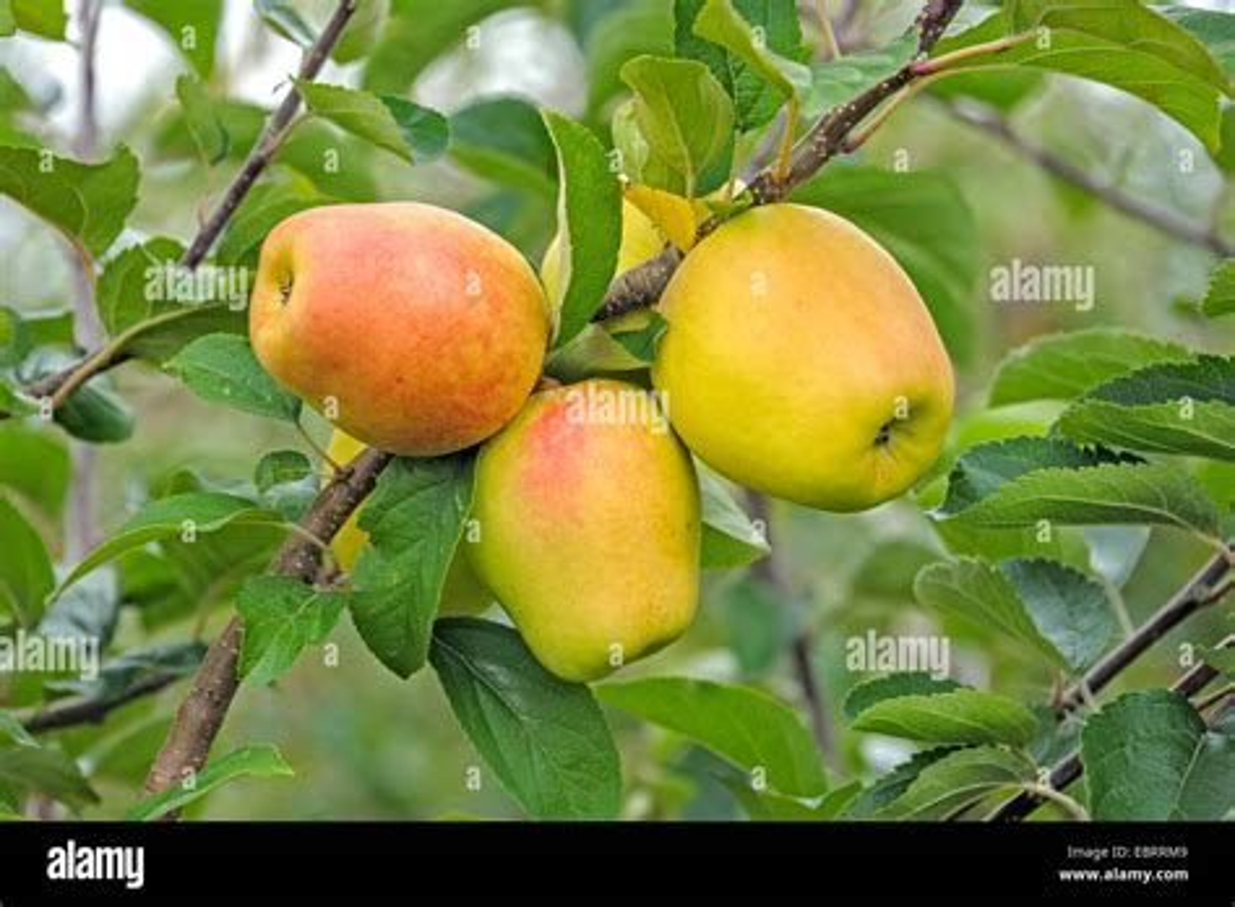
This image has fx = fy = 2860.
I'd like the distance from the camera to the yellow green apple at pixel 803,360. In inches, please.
27.9 inches

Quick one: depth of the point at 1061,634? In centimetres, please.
85.3 centimetres

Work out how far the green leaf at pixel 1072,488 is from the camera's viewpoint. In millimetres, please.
748 millimetres

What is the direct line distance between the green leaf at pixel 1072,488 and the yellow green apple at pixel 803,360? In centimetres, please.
8.8 centimetres

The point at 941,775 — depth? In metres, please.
0.765 metres

